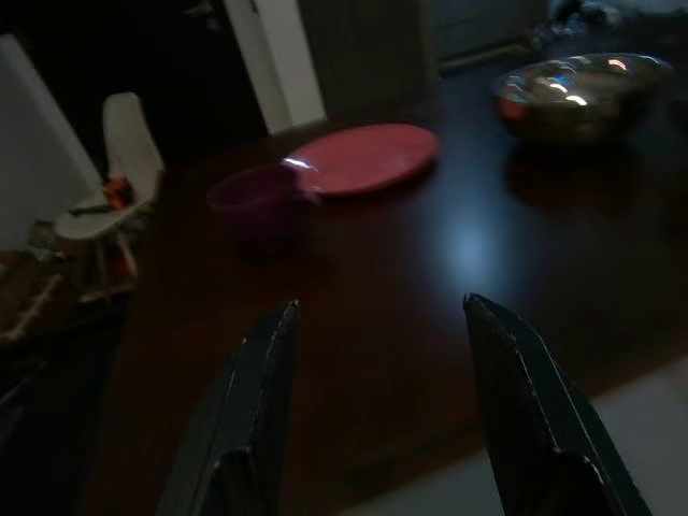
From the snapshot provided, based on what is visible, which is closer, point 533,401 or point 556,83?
point 533,401

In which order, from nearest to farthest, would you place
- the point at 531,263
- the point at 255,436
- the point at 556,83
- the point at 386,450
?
1. the point at 255,436
2. the point at 386,450
3. the point at 531,263
4. the point at 556,83

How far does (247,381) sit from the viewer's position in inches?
3.00

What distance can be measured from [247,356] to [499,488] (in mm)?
56

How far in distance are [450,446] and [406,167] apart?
1.183ft

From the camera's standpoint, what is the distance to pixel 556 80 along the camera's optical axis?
1.694 ft

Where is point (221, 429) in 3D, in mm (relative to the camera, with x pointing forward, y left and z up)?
(68, 19, -27)

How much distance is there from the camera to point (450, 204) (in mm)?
443

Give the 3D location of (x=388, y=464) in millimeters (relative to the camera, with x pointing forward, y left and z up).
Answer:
(232, -22, -110)

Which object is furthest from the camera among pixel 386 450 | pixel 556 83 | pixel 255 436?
pixel 556 83

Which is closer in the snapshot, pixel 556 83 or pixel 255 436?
pixel 255 436

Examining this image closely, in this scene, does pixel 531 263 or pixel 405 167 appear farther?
pixel 405 167

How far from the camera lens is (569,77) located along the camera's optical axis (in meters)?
0.512

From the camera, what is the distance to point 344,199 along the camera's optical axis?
0.511 metres

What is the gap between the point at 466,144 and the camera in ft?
1.817

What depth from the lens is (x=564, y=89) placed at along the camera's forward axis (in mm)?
505

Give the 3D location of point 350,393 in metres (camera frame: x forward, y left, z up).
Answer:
(0.271, -0.002, -0.084)

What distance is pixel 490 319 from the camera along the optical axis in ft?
0.307

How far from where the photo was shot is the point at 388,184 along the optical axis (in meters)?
0.508

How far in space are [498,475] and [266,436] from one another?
0.157ft

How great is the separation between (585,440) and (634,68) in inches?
21.59
